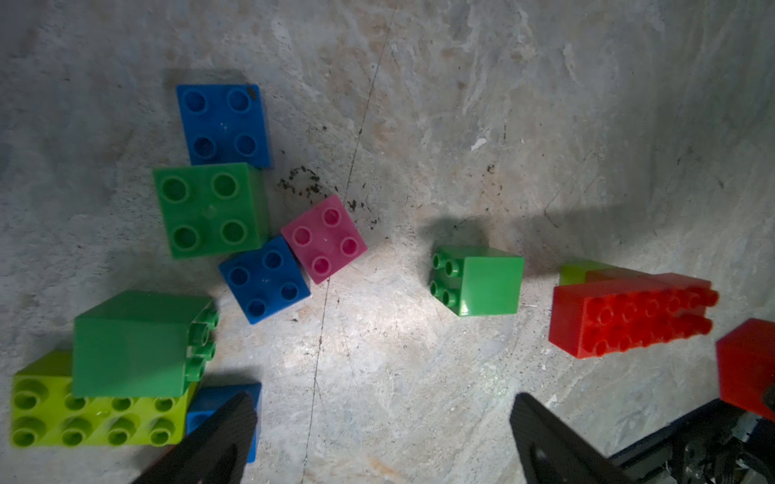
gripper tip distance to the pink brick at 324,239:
7.5 cm
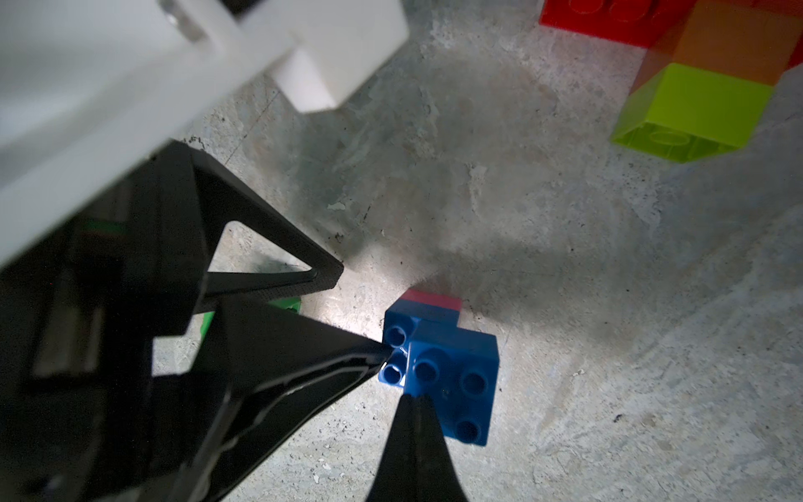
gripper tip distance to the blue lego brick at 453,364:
2.0 cm
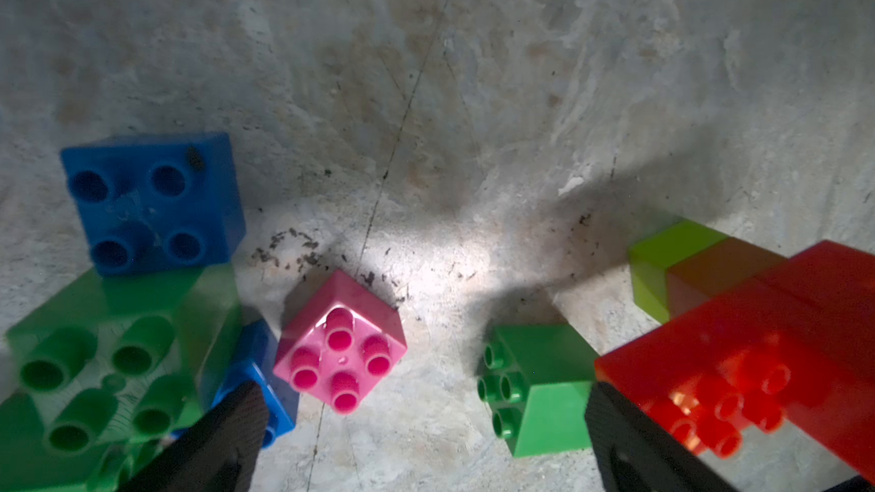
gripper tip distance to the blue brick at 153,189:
8.6 cm
